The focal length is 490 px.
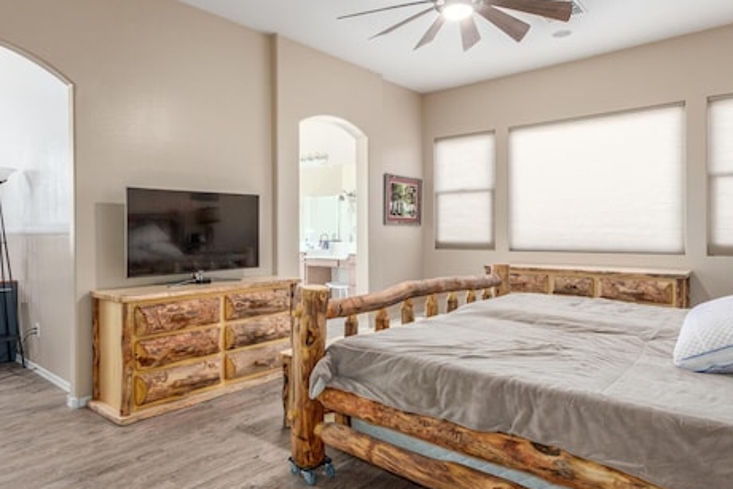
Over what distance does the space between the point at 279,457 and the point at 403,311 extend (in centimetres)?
108

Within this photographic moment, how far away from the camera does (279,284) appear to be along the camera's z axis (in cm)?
406

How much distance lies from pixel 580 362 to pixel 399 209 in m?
4.25

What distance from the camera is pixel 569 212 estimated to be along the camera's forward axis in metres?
5.28

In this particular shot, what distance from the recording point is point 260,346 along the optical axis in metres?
3.96

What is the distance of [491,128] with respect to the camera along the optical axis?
582 cm

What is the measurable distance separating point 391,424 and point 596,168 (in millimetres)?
4109

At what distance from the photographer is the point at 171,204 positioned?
3.65m

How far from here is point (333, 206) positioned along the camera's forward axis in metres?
7.68

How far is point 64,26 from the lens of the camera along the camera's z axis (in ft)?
10.7

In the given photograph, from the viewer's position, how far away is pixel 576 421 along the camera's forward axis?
1576mm

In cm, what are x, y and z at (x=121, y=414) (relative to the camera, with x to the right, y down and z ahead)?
(-157, 109, 317)

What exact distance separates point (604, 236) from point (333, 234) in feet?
13.0

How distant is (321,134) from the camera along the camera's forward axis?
24.8 feet

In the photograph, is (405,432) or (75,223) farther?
(75,223)

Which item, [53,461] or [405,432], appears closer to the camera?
[405,432]

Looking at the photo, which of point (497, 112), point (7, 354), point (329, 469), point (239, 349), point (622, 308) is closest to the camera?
point (329, 469)

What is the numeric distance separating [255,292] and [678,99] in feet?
13.9

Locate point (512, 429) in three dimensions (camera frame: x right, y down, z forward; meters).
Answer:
(0.51, 0.65, 1.72)

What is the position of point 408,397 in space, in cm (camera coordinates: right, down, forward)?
(17, 63, 203)

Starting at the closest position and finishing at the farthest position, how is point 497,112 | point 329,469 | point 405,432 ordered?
1. point 405,432
2. point 329,469
3. point 497,112

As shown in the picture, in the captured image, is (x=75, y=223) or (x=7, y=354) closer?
(x=75, y=223)

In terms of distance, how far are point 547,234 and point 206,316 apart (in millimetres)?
3747
